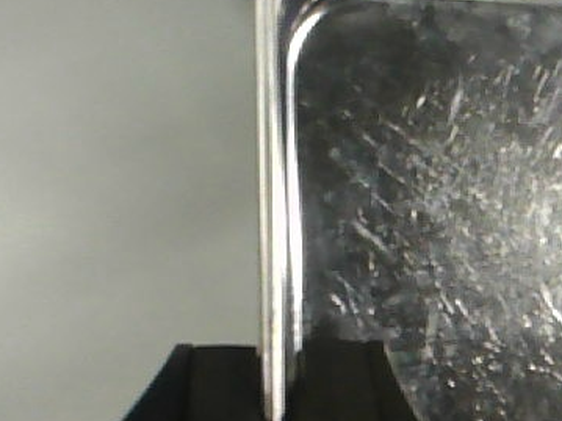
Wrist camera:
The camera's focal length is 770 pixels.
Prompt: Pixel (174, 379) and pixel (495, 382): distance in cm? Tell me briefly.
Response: Best guess: 8.7 cm.

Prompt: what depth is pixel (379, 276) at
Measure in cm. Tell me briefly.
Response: Depth: 16.1 cm.

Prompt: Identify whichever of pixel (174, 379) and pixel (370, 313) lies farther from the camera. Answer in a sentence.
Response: Pixel (370, 313) is the more distant one.

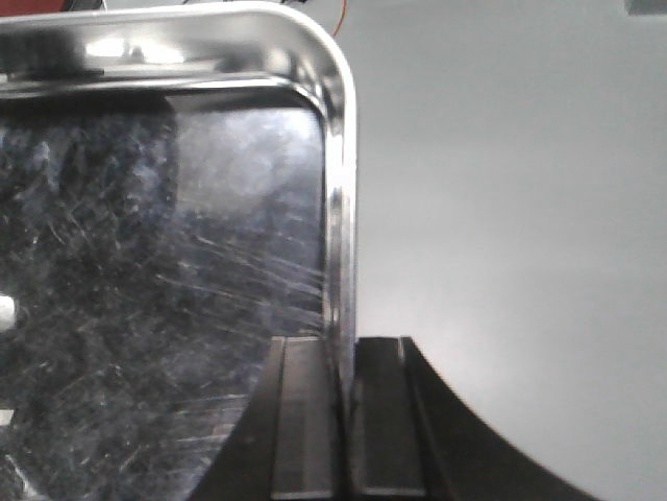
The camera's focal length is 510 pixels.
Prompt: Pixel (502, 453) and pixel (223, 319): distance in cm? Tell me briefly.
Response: Best guess: 9.5 cm.

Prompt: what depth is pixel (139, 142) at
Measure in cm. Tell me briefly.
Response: Depth: 15.2 cm.

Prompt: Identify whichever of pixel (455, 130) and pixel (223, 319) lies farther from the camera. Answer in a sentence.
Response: Pixel (455, 130) is the more distant one.

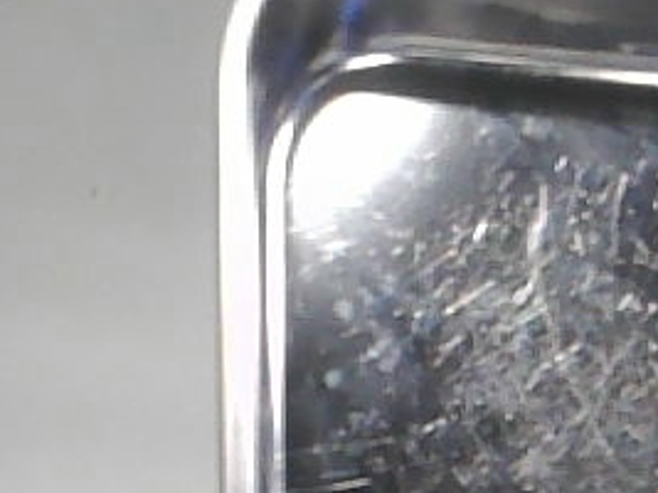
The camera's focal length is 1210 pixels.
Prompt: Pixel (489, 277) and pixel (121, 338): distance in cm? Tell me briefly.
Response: Best guess: 126.1 cm.

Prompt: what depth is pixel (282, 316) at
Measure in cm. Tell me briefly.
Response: Depth: 17.4 cm.

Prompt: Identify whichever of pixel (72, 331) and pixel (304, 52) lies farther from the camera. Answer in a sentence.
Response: Pixel (72, 331) is the more distant one.

